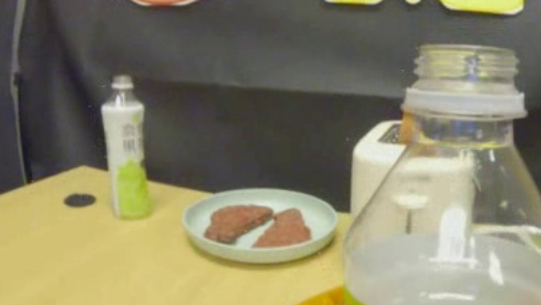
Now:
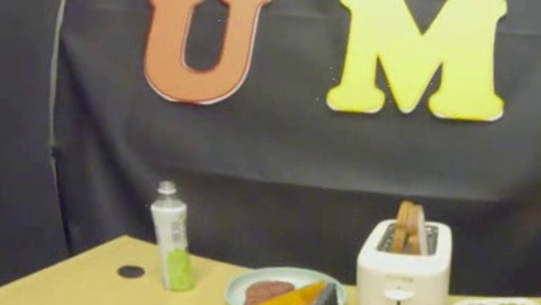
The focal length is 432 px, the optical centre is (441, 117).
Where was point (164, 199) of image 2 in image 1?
[117, 96]
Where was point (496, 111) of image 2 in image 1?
[515, 4]
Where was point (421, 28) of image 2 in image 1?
out of view
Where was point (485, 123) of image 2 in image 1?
[503, 17]
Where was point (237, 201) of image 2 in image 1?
[214, 116]
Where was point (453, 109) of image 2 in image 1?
[467, 0]
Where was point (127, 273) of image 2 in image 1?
[75, 202]
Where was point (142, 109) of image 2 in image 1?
[112, 17]
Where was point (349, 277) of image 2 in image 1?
[342, 200]
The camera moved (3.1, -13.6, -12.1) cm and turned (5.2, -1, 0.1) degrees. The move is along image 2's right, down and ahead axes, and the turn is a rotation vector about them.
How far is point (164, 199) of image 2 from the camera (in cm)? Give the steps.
In image 1: (117, 96)
Lens distortion: too large to triangulate
Depth by eye ≈ 56.1 cm
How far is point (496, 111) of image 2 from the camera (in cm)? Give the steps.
In image 1: (515, 4)
Lens distortion: too large to triangulate
Depth by eye ≈ 81.6 cm
